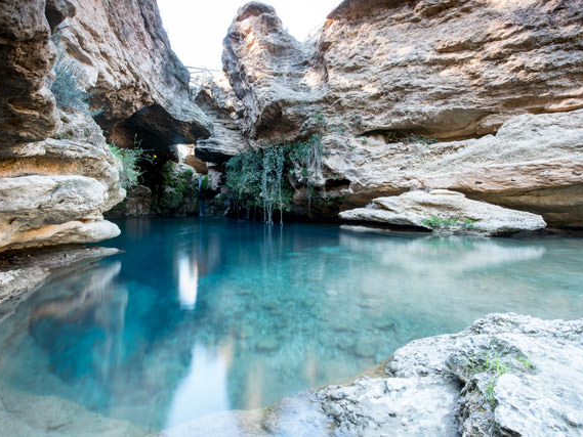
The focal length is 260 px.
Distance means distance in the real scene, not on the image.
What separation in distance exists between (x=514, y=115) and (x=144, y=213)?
20.5 metres

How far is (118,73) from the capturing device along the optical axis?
22.3 feet

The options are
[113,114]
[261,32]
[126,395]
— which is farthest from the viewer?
[261,32]

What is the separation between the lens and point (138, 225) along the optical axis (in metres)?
12.7

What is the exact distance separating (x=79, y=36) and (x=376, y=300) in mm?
7594

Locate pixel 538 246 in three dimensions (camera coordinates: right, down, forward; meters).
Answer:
(6.14, 0.69, 6.46)

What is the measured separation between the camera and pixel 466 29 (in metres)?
9.85

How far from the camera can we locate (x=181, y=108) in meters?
10.6

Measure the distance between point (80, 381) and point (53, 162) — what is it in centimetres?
348

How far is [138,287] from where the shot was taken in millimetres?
3785

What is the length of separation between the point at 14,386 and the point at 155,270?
3151mm

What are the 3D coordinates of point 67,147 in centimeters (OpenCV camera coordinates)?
(-338, -106, 387)

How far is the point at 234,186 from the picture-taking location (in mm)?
16728

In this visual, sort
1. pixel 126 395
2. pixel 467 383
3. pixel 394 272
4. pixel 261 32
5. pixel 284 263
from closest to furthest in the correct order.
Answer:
pixel 467 383 → pixel 126 395 → pixel 394 272 → pixel 284 263 → pixel 261 32

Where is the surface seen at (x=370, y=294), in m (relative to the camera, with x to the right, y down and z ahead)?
(1.01, 0.98, 3.33)

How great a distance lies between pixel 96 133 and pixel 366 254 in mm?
5937

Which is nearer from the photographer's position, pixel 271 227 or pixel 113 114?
pixel 113 114

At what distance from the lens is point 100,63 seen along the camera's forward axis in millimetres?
6083

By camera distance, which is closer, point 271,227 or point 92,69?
point 92,69

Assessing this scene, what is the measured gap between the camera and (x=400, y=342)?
85.7 inches

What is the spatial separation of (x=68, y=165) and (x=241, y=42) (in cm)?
1357

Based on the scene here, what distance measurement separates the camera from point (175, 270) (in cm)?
475

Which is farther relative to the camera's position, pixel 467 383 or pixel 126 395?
pixel 126 395
